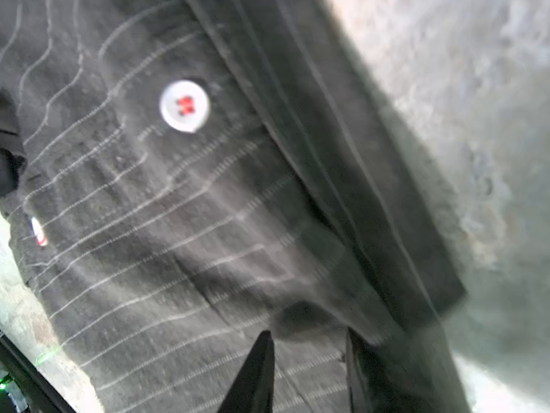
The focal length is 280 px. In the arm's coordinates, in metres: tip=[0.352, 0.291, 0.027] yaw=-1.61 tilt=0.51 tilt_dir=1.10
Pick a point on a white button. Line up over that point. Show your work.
White button: at (184, 106)
Where the gripper would land: (316, 325)
Gap right in the image ~ -0.032 m
Gap up in the image ~ 0.073 m
Image right, in the arm's axes = (cos(yaw), sin(yaw)) = (cos(-1.61), sin(-1.61)) = (-0.039, -0.999)
Image up, in the arm's axes = (-sin(yaw), cos(yaw)) = (0.999, -0.039)
Move = gap right * image right + gap up * image up = -0.032 * (-0.039, -0.999) + 0.073 * (0.999, -0.039) = (0.074, 0.029) m
Goal = tip + move = (0.352, 0.291) + (0.074, 0.029) = (0.426, 0.320) m
Length of the move = sqrt(0.074**2 + 0.029**2) = 0.079 m
Lined up before moving (within 0.02 m)? 0.079 >= 0.02, so no
